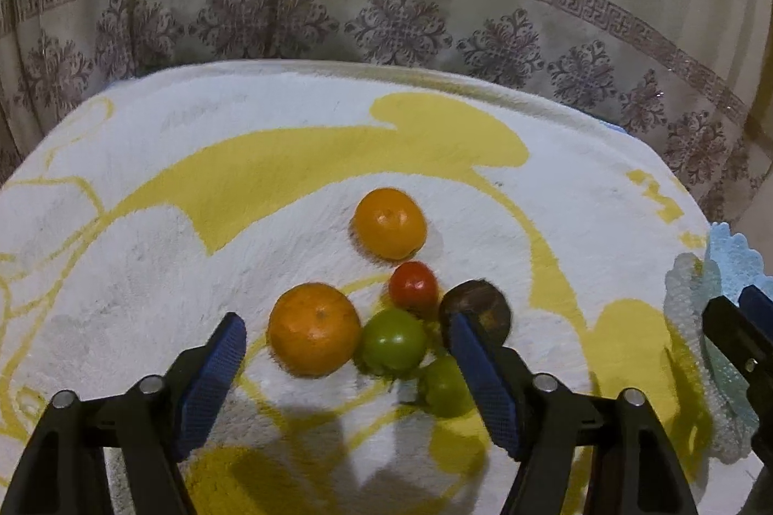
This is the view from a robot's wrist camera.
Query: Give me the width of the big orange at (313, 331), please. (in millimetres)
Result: 38
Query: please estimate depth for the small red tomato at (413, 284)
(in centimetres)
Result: 15.4
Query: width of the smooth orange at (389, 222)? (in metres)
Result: 0.040
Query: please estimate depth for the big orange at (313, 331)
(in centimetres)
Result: 12.5
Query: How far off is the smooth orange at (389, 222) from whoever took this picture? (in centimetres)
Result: 17.4
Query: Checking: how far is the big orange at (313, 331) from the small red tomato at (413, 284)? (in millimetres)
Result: 55
